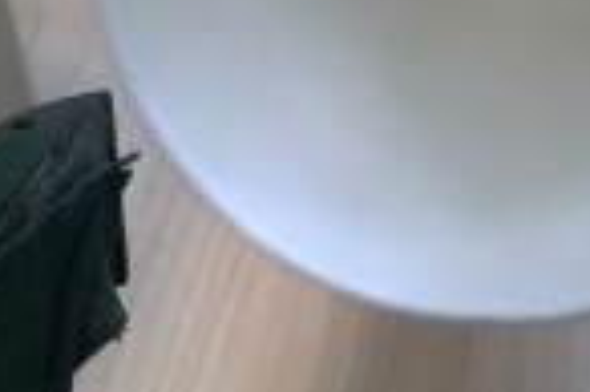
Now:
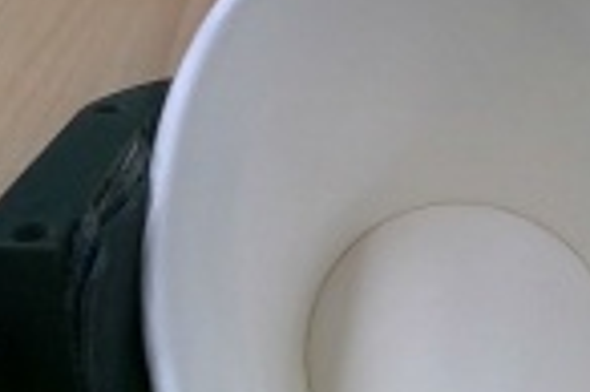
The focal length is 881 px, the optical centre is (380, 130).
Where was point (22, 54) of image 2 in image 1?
out of view
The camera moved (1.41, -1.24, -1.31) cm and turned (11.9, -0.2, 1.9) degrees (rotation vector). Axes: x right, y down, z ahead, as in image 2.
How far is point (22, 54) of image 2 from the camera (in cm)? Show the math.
Same point in image 1: out of view, so can't triangulate
Estimated depth ≈ 31.5 cm
